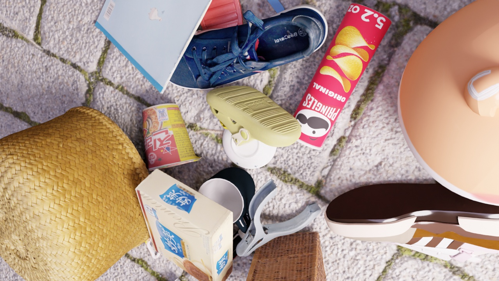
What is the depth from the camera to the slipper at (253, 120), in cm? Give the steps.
Edge pixels: (212, 89), (287, 146)
Real span across the line of sight ≈ 15.6 cm
Span in pixels = √((287 − 212)² + (146 − 89)²) = 94 px
Focal length ≈ 360 px
Distance from the camera = focal length × real span / span in pixels = 360 × 15.6 / 94 = 59.7 cm
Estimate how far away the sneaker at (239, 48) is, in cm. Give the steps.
Edge pixels: (171, 77), (327, 24)
Real span across the line of sight ≈ 26.1 cm
Span in pixels = √((327 − 171)² + (77 − 24)²) = 165 px
Distance from the camera = focal length × real span / span in pixels = 360 × 26.1 / 165 = 56.9 cm
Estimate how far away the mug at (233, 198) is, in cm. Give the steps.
Edge pixels: (203, 182), (249, 225)
Real span across the line of sight ≈ 11.3 cm
Span in pixels = √((249 − 203)² + (225 − 182)²) = 63 px
Distance from the camera = focal length × real span / span in pixels = 360 × 11.3 / 63 = 64.6 cm
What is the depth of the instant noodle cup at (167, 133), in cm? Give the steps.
Edge pixels: (161, 104), (174, 166)
Real span across the line of sight ≈ 11.7 cm
Span in pixels = √((174 − 161)² + (166 − 104)²) = 63 px
Distance from the camera = focal length × real span / span in pixels = 360 × 11.7 / 63 = 66.9 cm
